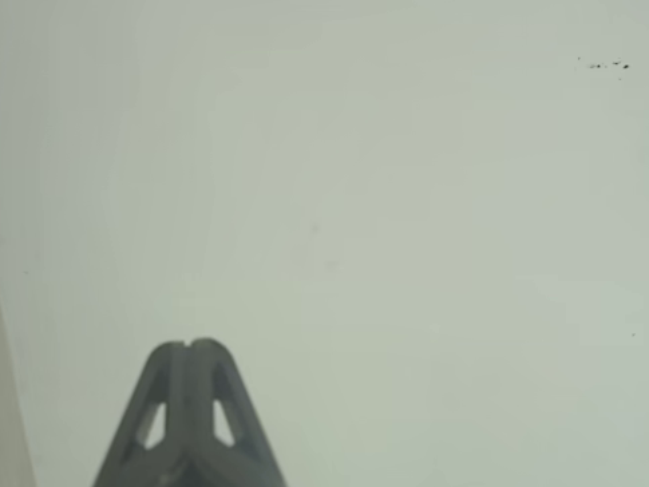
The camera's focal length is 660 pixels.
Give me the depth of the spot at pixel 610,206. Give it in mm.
The camera is 717 mm from the spot at pixel 610,206.
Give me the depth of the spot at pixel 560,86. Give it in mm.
The camera is 646 mm from the spot at pixel 560,86.
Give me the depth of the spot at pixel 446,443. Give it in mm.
The camera is 850 mm from the spot at pixel 446,443.
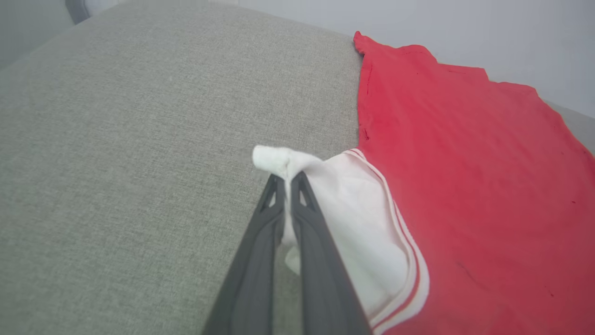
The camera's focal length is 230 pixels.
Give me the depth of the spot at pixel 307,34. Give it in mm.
The camera is 355 mm from the spot at pixel 307,34.
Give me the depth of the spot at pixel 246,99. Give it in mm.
The camera is 229 mm from the spot at pixel 246,99.
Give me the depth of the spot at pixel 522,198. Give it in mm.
The camera is 201 mm from the spot at pixel 522,198.
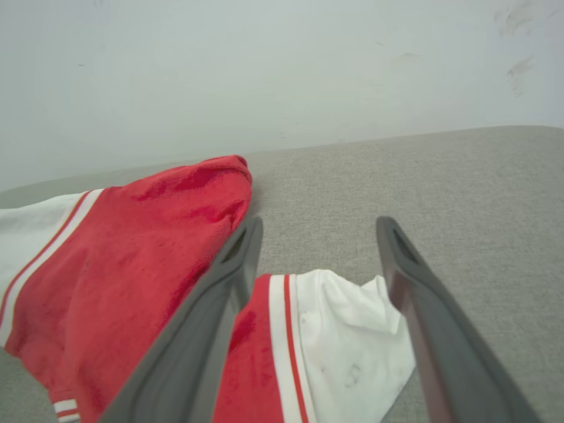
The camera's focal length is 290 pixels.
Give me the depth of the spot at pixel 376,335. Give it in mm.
The camera is 181 mm from the spot at pixel 376,335.
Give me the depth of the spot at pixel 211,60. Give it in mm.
The camera is 566 mm from the spot at pixel 211,60.
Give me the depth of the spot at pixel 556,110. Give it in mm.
The camera is 498 mm from the spot at pixel 556,110.
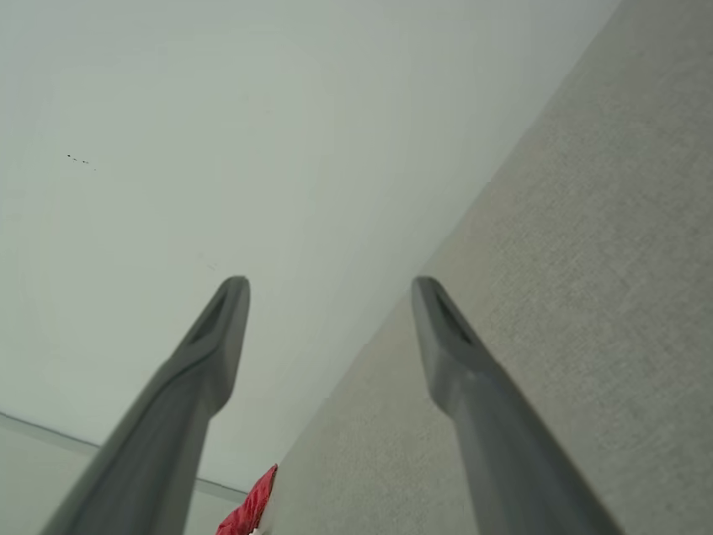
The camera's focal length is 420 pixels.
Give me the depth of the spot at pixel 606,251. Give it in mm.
The camera is 231 mm from the spot at pixel 606,251.
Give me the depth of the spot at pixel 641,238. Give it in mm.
The camera is 214 mm from the spot at pixel 641,238.
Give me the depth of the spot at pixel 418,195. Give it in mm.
The camera is 641 mm from the spot at pixel 418,195.
